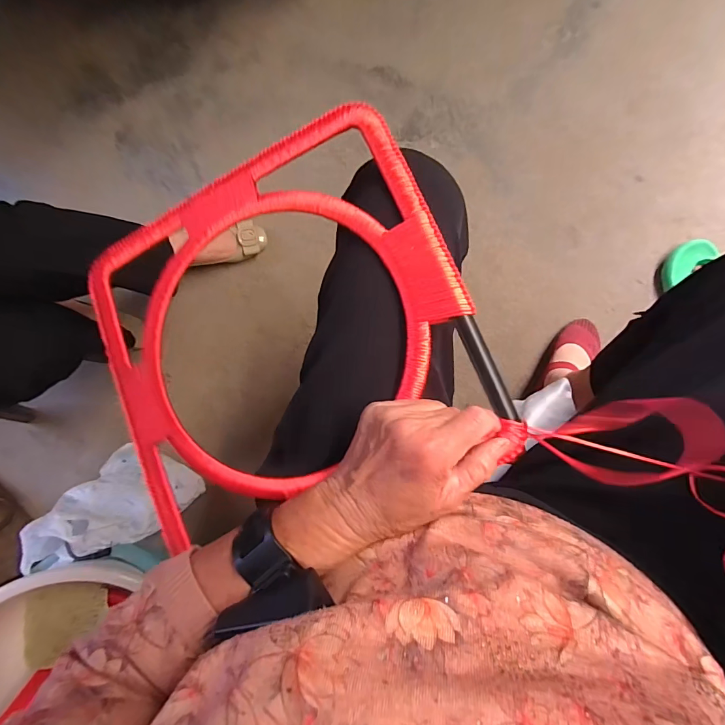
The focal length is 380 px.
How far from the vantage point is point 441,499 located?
10.24 inches

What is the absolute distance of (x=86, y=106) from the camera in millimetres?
965

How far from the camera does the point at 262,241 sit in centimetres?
88.7

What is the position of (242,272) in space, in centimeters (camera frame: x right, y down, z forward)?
(-27.9, -21.0, 89.4)

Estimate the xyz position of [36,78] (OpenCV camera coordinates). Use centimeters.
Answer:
(-82.2, -71.7, 97.0)

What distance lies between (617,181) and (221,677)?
1041 mm

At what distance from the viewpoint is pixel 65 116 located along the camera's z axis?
0.955 m

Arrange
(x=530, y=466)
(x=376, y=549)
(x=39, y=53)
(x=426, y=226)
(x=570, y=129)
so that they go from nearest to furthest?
(x=376, y=549) < (x=426, y=226) < (x=530, y=466) < (x=570, y=129) < (x=39, y=53)

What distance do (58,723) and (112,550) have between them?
56.3 centimetres

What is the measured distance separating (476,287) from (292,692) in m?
0.824

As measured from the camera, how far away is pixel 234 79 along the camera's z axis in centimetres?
94.8

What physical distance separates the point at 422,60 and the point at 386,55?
0.089 meters

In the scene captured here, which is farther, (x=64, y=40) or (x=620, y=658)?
(x=64, y=40)

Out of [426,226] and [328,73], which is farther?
[328,73]

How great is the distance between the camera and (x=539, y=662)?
189 millimetres

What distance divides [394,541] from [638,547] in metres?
0.206

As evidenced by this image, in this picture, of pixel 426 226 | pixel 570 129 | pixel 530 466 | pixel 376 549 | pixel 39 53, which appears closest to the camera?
pixel 376 549

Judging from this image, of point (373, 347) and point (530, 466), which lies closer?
point (373, 347)

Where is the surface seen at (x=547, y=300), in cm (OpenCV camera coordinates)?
(39.1, -13.2, 81.5)

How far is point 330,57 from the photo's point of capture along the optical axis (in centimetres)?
93.0

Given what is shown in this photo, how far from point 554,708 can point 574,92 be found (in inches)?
43.69

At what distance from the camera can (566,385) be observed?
474 millimetres

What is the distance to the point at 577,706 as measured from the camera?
166mm
